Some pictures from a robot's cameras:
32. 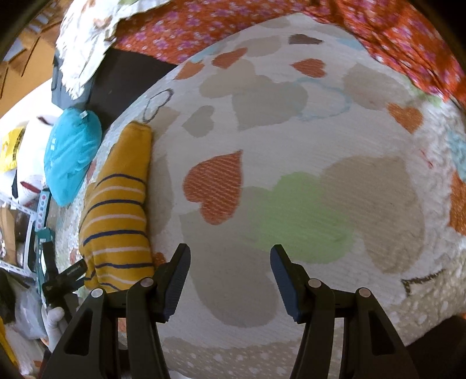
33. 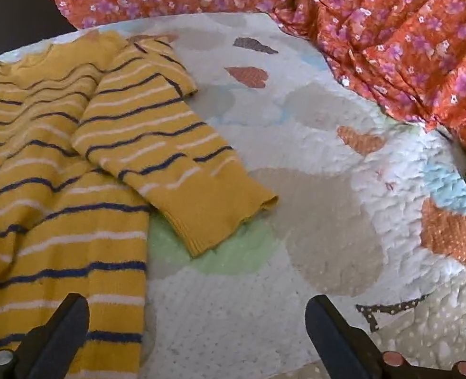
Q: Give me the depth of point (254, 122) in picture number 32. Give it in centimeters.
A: about 22.1 centimeters
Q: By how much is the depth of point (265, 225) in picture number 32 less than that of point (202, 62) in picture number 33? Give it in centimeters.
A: 20.7 centimeters
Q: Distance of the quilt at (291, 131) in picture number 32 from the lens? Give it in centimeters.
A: about 19.4 centimeters
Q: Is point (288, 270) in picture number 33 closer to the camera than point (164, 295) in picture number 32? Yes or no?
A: no
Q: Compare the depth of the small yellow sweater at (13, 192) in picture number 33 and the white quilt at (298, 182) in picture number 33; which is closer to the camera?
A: the small yellow sweater
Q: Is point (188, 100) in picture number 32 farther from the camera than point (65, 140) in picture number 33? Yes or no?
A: yes
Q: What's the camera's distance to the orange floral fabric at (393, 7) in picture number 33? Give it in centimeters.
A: about 36.1 centimeters
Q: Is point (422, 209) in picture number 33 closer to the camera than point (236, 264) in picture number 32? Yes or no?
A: no
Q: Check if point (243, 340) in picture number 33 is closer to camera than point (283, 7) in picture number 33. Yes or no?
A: yes
